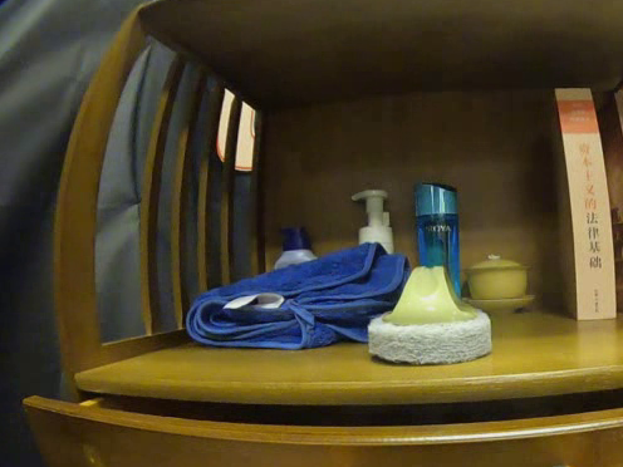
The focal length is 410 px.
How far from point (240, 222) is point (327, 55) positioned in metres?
0.283

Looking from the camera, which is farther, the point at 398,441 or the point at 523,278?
the point at 523,278

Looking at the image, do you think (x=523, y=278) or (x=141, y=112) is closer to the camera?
(x=523, y=278)

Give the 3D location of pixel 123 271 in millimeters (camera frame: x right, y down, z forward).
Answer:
(-497, 80, 994)

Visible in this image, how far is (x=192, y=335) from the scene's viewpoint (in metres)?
0.371

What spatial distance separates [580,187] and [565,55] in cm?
26.1

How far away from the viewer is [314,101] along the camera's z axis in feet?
2.103

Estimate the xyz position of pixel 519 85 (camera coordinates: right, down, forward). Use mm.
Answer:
(286, -277, 540)

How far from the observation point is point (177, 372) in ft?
0.853

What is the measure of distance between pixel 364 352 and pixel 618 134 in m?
0.361

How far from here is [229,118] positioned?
0.576 meters

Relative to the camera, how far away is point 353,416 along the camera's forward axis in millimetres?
191

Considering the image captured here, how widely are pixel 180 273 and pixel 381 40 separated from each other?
1.252ft

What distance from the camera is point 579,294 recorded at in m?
0.318

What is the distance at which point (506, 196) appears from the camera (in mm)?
520

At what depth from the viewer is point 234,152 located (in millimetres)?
573

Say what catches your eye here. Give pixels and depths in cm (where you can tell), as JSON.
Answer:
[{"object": "blue towel", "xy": [297, 303], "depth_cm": 31.6}, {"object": "wooden countertop", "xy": [593, 352]}]

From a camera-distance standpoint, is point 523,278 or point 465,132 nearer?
point 523,278
